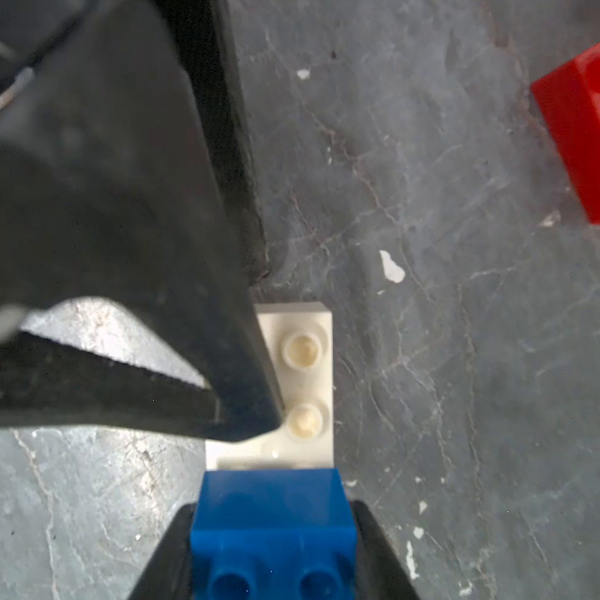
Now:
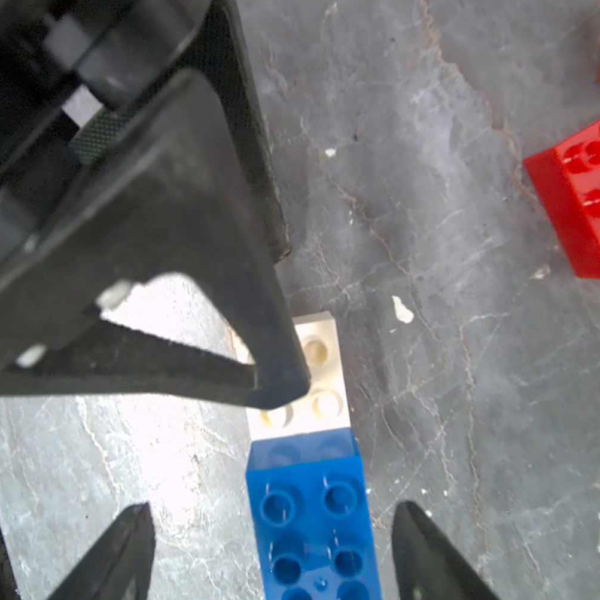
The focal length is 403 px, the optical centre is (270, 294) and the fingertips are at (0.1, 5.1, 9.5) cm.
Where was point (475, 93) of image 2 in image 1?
[475, 2]
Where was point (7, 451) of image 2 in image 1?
out of view
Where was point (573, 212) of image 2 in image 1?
[595, 140]
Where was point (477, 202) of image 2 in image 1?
[478, 136]
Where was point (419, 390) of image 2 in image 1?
[412, 361]
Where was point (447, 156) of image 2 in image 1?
[443, 79]
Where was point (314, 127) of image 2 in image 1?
[283, 41]
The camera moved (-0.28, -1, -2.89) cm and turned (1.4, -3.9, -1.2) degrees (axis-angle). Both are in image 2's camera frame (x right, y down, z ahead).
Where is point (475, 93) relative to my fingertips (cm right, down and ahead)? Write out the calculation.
Same point in image 1: (475, 2)
Lens distortion: small
Without the rotation = (475, 2) rotated by (-1.4, 3.9, 1.2) degrees = (513, 11)
Parallax in y = 11 - 93 = -82 px
Pixels from centre = 11 - 294 = -283 px
Depth = (focal length * move down - pixels from centre * move ahead) / parallax = (403 * (-1) - (-283) * (-2.89)) / (-82) = (-403 - 817.87) / (-82) = -1220.87 / (-82) = 14.9 cm
Right of the camera: about 7.6 cm
Down from the camera: about -7.0 cm
Offset = (right, down, depth) - fingertips = (7.6, -7.0, 14.9) - (0.1, 5.1, 9.5) = (7.5, -12.1, 5.4) cm
Between the fingers? no
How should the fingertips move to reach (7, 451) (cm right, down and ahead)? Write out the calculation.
Same point in image 1: out of view, so can't triangulate
Estimated depth: about 17.3 cm
Right of the camera: about -11.3 cm
Down from the camera: about 6.3 cm
Offset = (right, down, depth) - fingertips = (-11.3, 6.3, 17.3) - (0.1, 5.1, 9.5) = (-11.4, 1.2, 7.8) cm
Between the fingers? no
